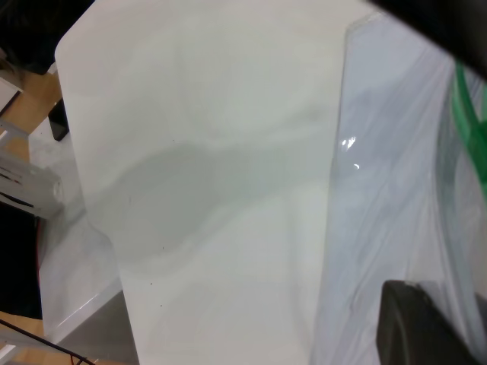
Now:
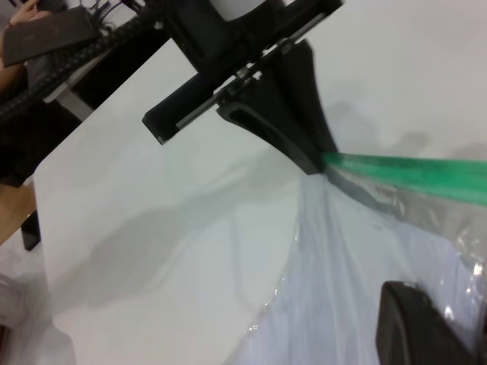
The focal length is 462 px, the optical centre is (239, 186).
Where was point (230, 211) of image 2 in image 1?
[302, 93]
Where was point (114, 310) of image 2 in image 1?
[156, 211]
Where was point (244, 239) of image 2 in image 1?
[322, 129]
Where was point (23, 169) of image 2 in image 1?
[46, 55]
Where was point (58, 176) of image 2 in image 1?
[82, 53]
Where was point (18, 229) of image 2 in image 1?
[46, 118]
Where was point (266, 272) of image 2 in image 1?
[355, 172]
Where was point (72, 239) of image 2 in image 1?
[102, 127]
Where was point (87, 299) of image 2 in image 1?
[124, 197]
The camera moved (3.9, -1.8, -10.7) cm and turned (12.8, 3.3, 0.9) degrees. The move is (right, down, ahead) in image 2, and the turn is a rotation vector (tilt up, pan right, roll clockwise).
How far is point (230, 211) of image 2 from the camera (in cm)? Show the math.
Match in image 1: (302, 93)
Lens distortion: small
Corrected for the turn = (302, 93) rotated by (-12.8, -3.3, -0.9) degrees = (273, 197)
Disparity in x = 273 - 230 = 43 px
Pixels from centre = 273 - 239 = 34 px
Depth = (focal length * move right - pixels from centre * move ahead) / disparity = (462 * 3.9 - 34 * (-10.7)) / 43 = (1801.8 - (-363.8)) / 43 = 2165.6 / 43 = 50.4 cm
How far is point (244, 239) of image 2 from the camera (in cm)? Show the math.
Match in image 1: (322, 129)
Lens distortion: small
Corrected for the turn = (322, 129) rotated by (-12.8, -3.3, -0.9) degrees = (294, 232)
Disparity in x = 294 - 244 = 50 px
Pixels from centre = 294 - 239 = 55 px
Depth = (focal length * move right - pixels from centre * move ahead) / disparity = (462 * 3.9 - 55 * (-10.7)) / 50 = (1801.8 - (-588.5)) / 50 = 2390.3 / 50 = 47.8 cm
